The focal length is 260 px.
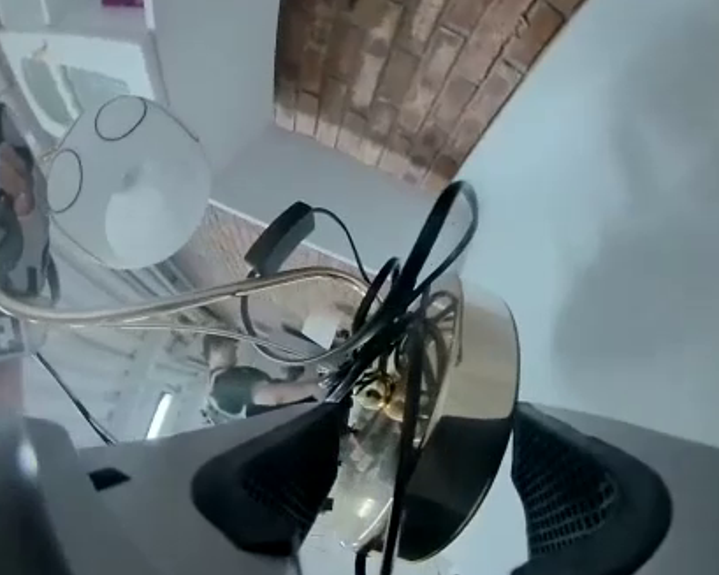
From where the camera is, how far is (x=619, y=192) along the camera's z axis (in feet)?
0.439

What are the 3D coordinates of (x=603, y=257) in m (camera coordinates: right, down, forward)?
(0.184, -0.021, 0.147)

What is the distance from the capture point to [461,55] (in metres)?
0.341

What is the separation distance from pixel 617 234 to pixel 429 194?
1.552ft

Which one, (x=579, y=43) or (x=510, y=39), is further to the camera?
(x=510, y=39)

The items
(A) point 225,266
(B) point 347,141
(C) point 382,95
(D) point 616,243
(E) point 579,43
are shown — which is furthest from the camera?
(A) point 225,266

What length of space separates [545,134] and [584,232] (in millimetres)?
171

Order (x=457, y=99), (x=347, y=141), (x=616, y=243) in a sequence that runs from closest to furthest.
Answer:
(x=616, y=243) < (x=457, y=99) < (x=347, y=141)

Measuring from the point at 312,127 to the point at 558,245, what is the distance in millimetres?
622

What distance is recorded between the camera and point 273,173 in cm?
50.7

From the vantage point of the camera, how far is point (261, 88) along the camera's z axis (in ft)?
1.465

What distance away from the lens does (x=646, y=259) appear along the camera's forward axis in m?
0.107

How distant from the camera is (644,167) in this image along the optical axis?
10.8cm

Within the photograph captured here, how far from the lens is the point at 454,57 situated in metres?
0.350

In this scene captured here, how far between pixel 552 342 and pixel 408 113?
51.5 centimetres

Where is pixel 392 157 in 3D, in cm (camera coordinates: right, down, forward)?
(7.1, -31.7, 60.2)

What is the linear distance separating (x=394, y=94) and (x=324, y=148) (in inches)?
7.55

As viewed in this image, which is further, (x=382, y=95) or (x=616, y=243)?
(x=382, y=95)

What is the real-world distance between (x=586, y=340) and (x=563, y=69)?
0.339 metres

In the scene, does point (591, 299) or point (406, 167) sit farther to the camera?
point (406, 167)

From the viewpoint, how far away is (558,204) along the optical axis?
217mm

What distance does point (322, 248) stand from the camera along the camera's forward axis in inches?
18.69

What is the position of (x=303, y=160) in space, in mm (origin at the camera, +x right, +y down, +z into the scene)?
(-126, -261, 532)
